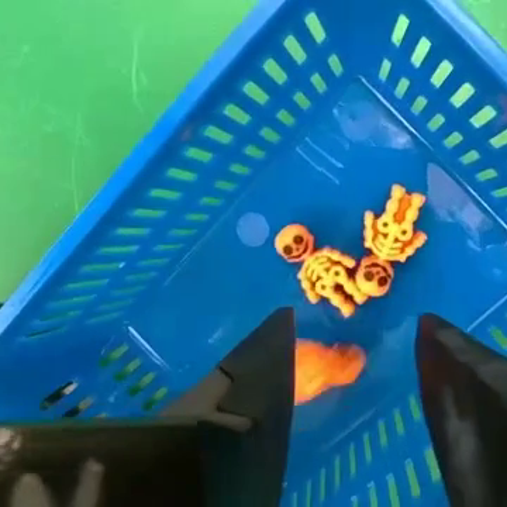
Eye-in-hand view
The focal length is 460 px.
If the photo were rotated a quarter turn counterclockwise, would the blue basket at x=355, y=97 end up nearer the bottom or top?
Top.
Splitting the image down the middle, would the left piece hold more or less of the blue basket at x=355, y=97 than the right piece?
Less.
